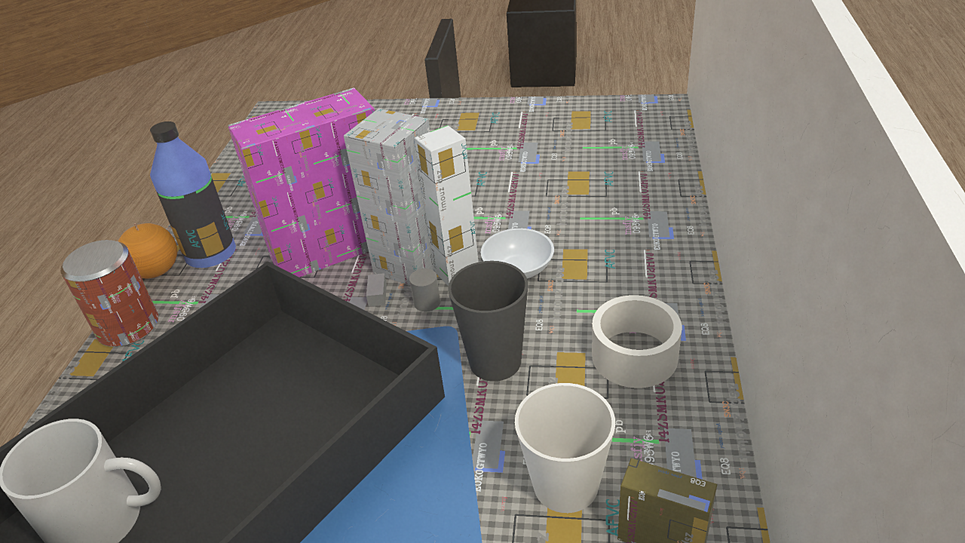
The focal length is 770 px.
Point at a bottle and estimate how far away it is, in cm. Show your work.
Position in the image: (190, 200)
Opposite edges: (159, 123), (217, 264)
Size in the image = √((217 - 159)² + (264 - 123)²) = 152 px
Real size ≈ 19.7 cm
Distance = focal length · real size / size in the image = 770 · 19.7 / 152 = 99.8 cm
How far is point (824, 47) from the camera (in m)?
0.528
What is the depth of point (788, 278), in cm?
61.7
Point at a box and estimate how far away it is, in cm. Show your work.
Position in the image: (663, 505)
Opposite edges: (619, 498), (711, 516)
Size in the image = √((711 - 619)² + (516 - 498)²) = 94 px
Real size ≈ 7.3 cm
Distance = focal length · real size / size in the image = 770 · 7.3 / 94 = 59.8 cm
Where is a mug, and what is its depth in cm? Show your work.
Position in the image: (84, 499)
Opposite edges: (20, 441), (129, 531)
Size in the image = √((129 - 20)² + (531 - 441)²) = 141 px
Real size ≈ 12.6 cm
Distance = focal length · real size / size in the image = 770 · 12.6 / 141 = 68.8 cm
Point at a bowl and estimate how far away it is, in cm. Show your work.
Position in the image: (519, 250)
Opposite edges: (489, 237), (549, 261)
Size in the image = √((549 - 489)² + (261 - 237)²) = 65 px
Real size ≈ 8.3 cm
Distance = focal length · real size / size in the image = 770 · 8.3 / 65 = 98.3 cm
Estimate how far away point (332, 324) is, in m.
0.879
